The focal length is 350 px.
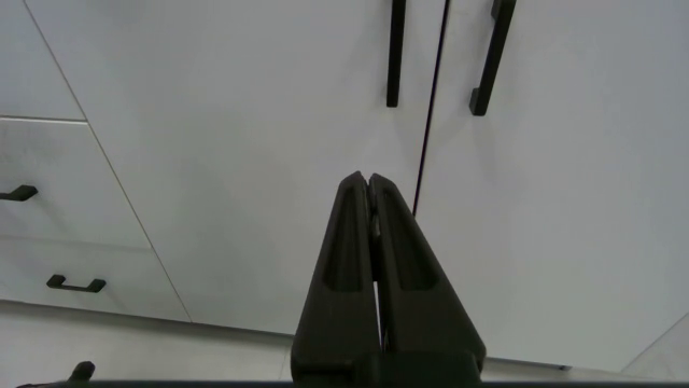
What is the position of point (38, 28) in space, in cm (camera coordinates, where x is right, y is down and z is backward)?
(-29.5, -16.0, -33.2)

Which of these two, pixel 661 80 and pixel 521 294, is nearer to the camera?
pixel 661 80

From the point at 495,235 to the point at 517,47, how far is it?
0.216 m

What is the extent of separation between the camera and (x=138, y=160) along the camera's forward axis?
417 millimetres

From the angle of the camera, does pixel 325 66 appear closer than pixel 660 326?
Yes

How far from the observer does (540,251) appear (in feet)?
1.383

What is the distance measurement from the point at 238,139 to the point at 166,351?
55.9 centimetres

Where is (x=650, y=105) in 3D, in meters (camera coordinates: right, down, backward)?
(0.264, -0.078, -0.299)

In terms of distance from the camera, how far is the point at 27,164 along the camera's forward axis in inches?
17.67

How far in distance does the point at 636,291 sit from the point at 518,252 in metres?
0.169

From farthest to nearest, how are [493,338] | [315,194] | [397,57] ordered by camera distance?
[493,338], [315,194], [397,57]

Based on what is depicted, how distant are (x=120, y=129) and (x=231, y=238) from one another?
0.624 ft

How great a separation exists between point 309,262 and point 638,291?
42.9cm

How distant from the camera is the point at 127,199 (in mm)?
464

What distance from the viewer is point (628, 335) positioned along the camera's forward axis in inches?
19.77

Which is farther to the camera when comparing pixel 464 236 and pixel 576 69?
pixel 464 236

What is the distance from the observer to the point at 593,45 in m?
0.276

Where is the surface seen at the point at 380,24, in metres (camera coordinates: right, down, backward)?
(0.030, -0.142, -0.289)

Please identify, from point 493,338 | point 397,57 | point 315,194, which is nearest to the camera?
point 397,57

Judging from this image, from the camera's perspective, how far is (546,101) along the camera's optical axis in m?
0.308

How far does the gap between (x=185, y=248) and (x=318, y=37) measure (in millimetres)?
367

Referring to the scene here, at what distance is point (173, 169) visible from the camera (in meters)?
0.419

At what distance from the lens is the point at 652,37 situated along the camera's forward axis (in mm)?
268
